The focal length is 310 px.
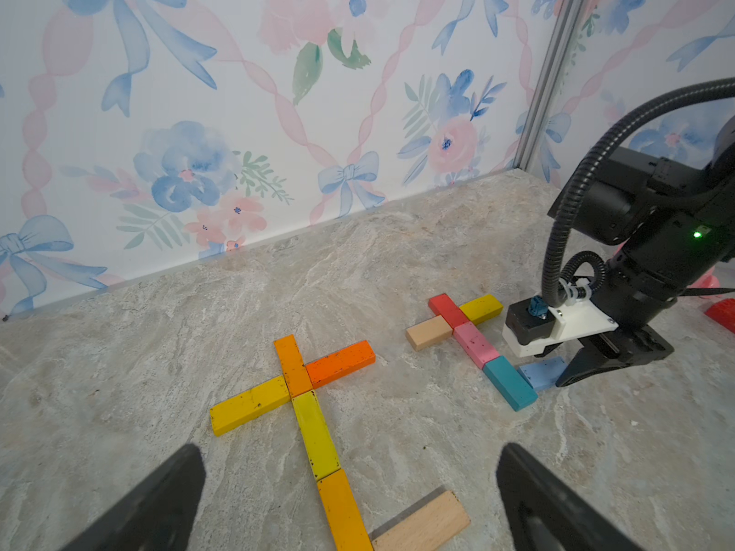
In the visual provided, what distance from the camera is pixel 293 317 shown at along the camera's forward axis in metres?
0.468

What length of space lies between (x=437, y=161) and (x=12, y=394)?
82.7 centimetres

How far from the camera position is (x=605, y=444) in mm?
348

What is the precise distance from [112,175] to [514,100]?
0.832 m

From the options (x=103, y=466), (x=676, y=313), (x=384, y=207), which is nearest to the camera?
(x=103, y=466)

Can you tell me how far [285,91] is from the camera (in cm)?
51.3

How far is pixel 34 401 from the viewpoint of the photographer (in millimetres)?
369

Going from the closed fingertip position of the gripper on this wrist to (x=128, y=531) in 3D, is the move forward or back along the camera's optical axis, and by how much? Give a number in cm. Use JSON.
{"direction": "back", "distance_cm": 3.4}

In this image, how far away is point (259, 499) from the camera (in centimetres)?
30.2

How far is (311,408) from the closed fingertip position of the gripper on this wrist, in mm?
281

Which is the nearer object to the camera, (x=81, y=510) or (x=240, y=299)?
(x=81, y=510)

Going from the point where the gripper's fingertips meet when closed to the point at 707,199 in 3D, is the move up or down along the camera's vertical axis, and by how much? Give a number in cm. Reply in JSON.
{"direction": "up", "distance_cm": 10.4}

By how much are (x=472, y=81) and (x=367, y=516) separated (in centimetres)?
74.3

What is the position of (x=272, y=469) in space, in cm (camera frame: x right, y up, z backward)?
(-10.2, -19.3, -32.1)

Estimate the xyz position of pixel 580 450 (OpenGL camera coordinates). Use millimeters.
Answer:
(229, -177, -343)

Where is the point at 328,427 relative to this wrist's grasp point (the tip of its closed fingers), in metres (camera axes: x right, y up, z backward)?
(-0.041, -0.114, -0.259)

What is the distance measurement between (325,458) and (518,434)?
21.6 centimetres

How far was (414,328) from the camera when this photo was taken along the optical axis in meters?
0.440

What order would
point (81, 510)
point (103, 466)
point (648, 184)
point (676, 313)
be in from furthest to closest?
1. point (676, 313)
2. point (103, 466)
3. point (81, 510)
4. point (648, 184)

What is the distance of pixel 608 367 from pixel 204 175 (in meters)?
0.617

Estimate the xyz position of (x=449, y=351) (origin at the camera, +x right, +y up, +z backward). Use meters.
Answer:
(0.112, -0.099, -0.430)

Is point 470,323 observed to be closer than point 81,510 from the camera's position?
No

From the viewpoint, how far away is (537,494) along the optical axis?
0.249 ft

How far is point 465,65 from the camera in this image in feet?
2.110

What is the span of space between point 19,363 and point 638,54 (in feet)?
3.711

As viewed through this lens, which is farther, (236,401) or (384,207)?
(384,207)

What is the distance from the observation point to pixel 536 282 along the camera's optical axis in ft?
1.737
